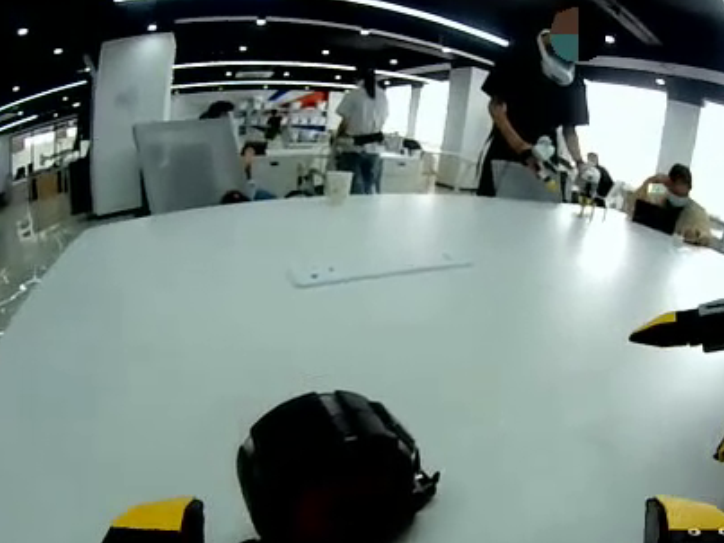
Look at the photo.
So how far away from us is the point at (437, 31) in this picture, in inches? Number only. 177.9
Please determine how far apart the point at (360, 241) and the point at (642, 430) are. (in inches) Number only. 21.6
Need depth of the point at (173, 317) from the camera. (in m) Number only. 0.406
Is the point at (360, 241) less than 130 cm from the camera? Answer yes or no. yes
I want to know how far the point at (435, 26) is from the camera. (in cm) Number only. 438.7
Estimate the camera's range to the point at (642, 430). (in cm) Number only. 24.0
